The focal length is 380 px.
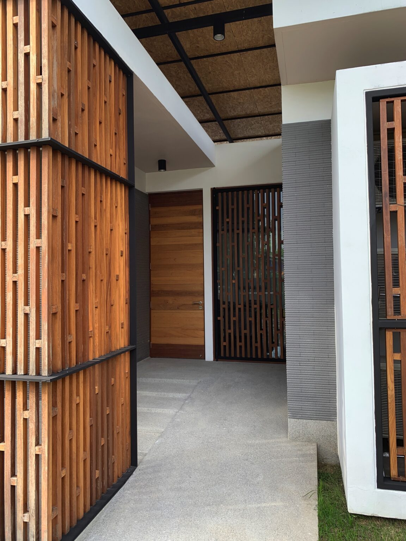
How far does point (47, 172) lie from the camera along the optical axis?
1702 millimetres

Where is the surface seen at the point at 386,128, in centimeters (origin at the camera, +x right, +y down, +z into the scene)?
(99, -76, 204)

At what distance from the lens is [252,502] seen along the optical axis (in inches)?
83.5

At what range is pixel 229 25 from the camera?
3.70 metres

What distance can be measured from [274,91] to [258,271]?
2.38 metres

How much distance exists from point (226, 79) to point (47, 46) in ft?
11.3

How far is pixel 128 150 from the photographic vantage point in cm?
258

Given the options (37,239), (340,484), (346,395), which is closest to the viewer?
(37,239)

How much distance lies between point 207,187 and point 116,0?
2.52m

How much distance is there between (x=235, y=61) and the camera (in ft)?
14.2

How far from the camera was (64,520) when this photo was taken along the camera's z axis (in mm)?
1798

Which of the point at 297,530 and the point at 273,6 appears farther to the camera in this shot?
the point at 273,6

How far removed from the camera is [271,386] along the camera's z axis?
416 centimetres

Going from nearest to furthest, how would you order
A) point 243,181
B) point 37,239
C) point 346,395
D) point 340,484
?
point 37,239, point 346,395, point 340,484, point 243,181

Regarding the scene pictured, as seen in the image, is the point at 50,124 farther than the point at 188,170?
No

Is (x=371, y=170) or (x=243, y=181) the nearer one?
(x=371, y=170)

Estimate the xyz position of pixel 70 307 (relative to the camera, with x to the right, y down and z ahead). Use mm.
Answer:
(-658, 183, 1884)

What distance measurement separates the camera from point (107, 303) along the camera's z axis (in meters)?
2.28

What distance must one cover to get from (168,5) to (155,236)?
295 cm

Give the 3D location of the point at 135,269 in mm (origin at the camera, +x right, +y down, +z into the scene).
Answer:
(-455, -4, 2559)

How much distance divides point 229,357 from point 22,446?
12.6ft

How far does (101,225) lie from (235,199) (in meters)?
3.36

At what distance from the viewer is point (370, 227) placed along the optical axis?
206 centimetres
